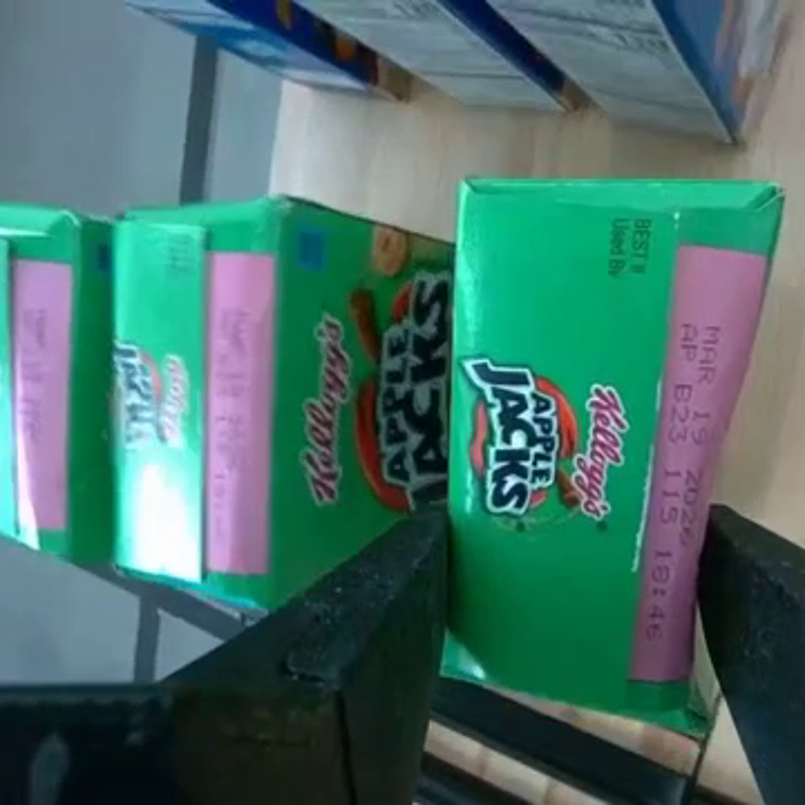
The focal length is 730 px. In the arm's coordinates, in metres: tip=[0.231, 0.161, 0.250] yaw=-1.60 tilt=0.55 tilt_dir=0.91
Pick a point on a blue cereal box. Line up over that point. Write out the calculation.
Blue cereal box: pixel (667, 59)
Going straight down, the gripper lands at: (574, 535)
Error right in the picture ≈ 0.005 m
Error up in the picture ≈ 0.085 m
Picture right, in the arm's axes = (cos(yaw), sin(yaw)) = (cos(-1.60), sin(-1.60)) = (-0.029, -1.000)
Picture up, in the arm's axes = (-sin(yaw), cos(yaw)) = (1.000, -0.029)
Move = error right × picture right + error up × picture up = 0.005 × (-0.029, -1.000) + 0.085 × (1.000, -0.029) = (0.085, -0.007) m
Target = tip + move = (0.231, 0.161) + (0.085, -0.007) = (0.316, 0.154) m
Length of the move = √(0.085² + (-0.007)²) = 0.085 m
Lined up to begin with (within 0.02 m)? 0.085 ≥ 0.02, so no
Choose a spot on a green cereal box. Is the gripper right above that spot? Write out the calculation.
Green cereal box: pixel (32, 457)
Going straight down, the gripper lands at: (574, 535)
Error right in the picture ≈ -0.111 m
Error up in the picture ≈ 0.009 m
Picture right, in the arm's axes = (cos(yaw), sin(yaw)) = (cos(-1.60), sin(-1.60)) = (-0.029, -1.000)
Picture up, in the arm's axes = (-sin(yaw), cos(yaw)) = (1.000, -0.029)
Move = error right × picture right + error up × picture up = -0.111 × (-0.029, -1.000) + 0.009 × (1.000, -0.029) = (0.012, 0.111) m
Target = tip + move = (0.231, 0.161) + (0.012, 0.111) = (0.243, 0.272) m
Length of the move = √(0.012² + 0.111²) = 0.112 m
Lined up (within 0.02 m)? 0.112 ≥ 0.02, so no
